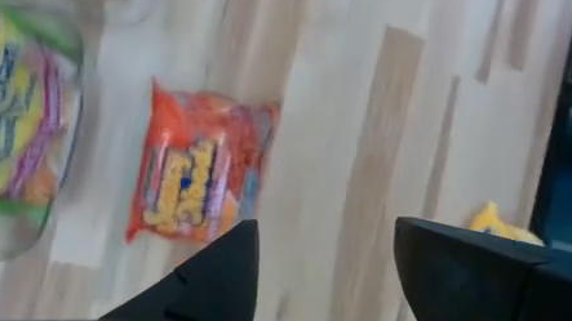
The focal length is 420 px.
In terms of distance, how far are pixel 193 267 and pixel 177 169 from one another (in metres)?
0.291

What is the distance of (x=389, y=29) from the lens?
443 millimetres

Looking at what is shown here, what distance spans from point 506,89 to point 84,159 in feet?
1.481

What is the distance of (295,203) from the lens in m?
0.418

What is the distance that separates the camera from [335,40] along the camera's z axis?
429 mm

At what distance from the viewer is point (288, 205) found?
416 millimetres

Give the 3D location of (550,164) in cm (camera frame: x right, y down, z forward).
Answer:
(31.2, 0.5, 48.7)

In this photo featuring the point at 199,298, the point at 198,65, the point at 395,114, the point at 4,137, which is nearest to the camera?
the point at 199,298

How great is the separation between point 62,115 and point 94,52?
6.7 cm

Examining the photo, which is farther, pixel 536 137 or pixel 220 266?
pixel 536 137

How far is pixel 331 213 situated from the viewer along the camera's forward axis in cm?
42.7

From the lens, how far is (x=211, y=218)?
0.367 meters

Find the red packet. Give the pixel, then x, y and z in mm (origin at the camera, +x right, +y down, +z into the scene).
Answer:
(189, 169), at (-83, 8, 360)

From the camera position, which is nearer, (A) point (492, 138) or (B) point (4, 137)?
(B) point (4, 137)

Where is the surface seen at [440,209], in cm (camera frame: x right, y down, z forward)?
(17.0, 5.4, 45.5)

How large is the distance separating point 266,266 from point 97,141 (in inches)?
7.73

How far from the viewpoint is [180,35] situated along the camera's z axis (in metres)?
0.393

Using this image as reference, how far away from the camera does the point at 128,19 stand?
0.382 meters
